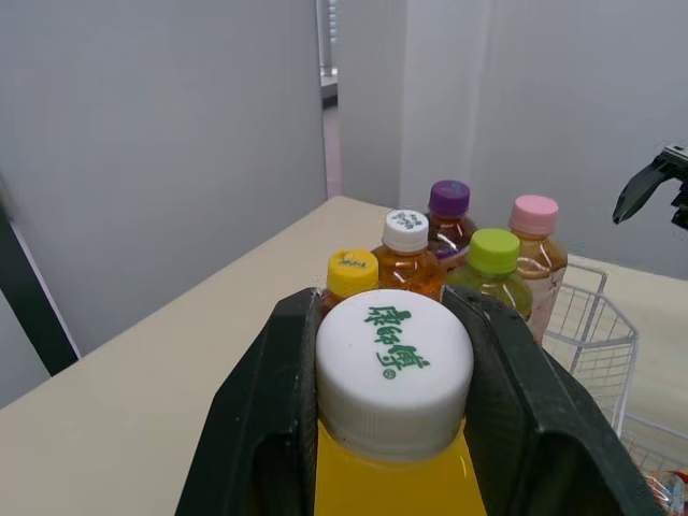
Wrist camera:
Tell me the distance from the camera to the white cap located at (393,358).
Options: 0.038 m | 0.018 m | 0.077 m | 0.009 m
0.077 m
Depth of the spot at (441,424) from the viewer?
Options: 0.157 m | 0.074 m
0.074 m
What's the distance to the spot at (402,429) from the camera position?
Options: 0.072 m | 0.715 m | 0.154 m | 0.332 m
0.072 m
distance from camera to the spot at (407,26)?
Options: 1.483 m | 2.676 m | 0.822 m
0.822 m
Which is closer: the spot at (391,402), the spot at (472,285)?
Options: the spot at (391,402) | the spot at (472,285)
the spot at (391,402)
